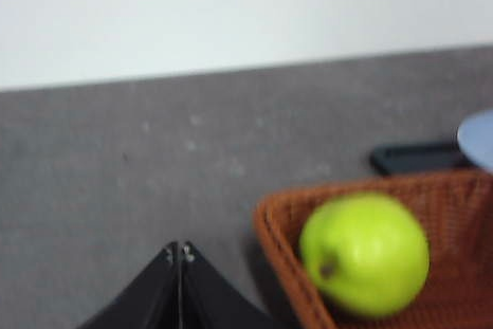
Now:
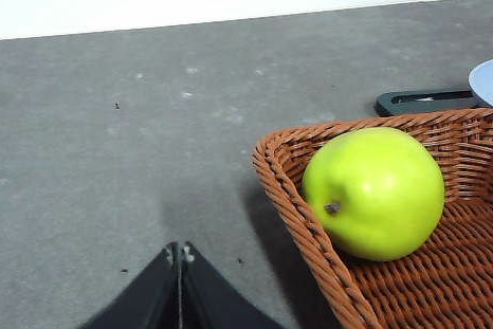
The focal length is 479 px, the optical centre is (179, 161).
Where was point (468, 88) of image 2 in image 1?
[457, 143]
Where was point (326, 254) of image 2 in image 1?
[318, 314]
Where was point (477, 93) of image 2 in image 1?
[464, 150]
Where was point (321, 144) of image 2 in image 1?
[315, 208]
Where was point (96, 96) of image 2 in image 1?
[106, 147]
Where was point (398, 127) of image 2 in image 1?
[387, 188]
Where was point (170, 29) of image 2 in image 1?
[176, 78]
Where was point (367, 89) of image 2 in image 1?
[363, 140]
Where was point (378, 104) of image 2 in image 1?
[372, 157]
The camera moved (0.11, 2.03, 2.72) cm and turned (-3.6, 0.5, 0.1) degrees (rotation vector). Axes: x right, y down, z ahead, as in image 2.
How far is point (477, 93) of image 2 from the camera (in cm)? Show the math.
Same point in image 1: (464, 150)
Lens distortion: small
Corrected for the turn = (464, 150) rotated by (3.6, -0.5, -0.1) degrees = (459, 119)
Disparity in y = 119 - 93 = 26 px
Pixels from centre = 119 - 161 = -42 px
Depth = (focal length · move down - pixels from centre · move ahead) / disparity = (479 · 2.03 - (-42) · 2.72) / 26 = (972.37 - (-114.24)) / 26 = 1086.61 / 26 = 41.8 cm
